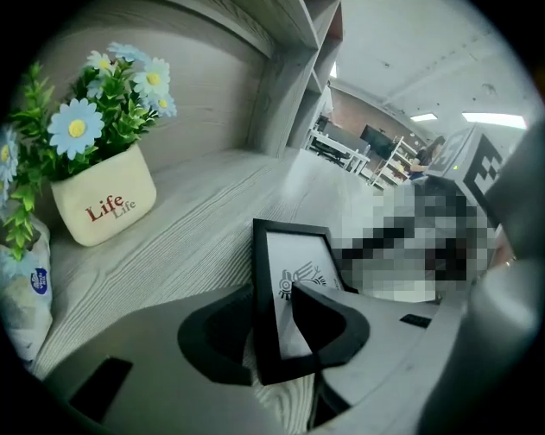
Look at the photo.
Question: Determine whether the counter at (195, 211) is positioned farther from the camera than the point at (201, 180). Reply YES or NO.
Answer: NO

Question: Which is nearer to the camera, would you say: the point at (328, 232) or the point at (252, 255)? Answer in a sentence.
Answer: Of the point at (328, 232) and the point at (252, 255), the lower depth value goes to the point at (252, 255).

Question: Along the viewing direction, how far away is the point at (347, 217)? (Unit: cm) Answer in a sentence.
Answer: In this image, the depth of the point at (347, 217) is roughly 25.1 cm.

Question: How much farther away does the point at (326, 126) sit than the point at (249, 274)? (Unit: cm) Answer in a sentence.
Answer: The depth of the point at (326, 126) exceeds that of the point at (249, 274) by 184.8 cm.

